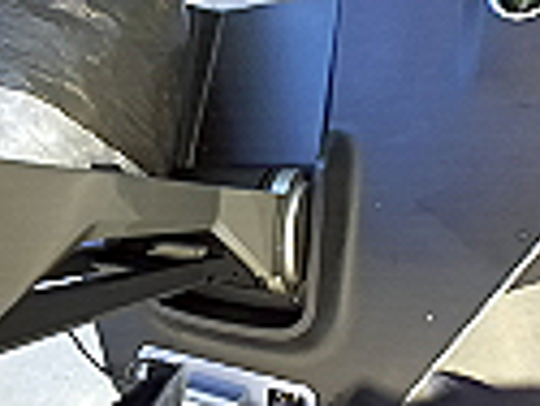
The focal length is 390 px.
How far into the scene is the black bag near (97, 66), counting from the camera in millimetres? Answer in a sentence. The camera is 292 mm from the black bag near (97, 66).
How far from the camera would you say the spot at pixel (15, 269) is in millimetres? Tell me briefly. About 142 mm.
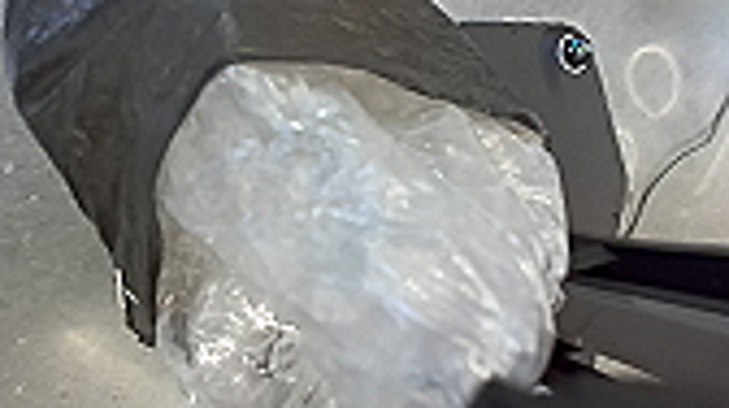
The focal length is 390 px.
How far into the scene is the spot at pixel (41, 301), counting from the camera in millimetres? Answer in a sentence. The camera is 608 mm from the spot at pixel (41, 301).
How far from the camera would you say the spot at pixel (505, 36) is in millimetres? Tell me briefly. About 529 mm.
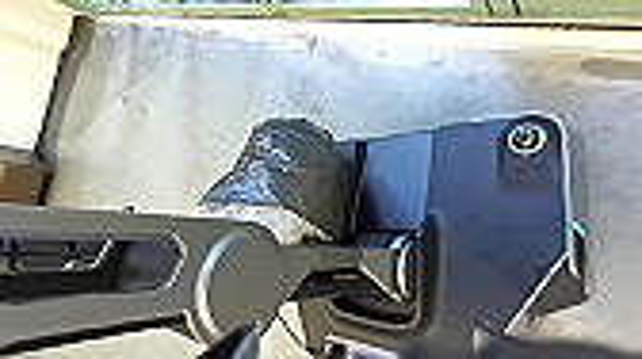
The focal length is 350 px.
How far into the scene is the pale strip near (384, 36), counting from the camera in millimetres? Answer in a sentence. The camera is 1122 mm from the pale strip near (384, 36).
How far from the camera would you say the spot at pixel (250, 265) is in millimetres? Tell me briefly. About 327 mm.
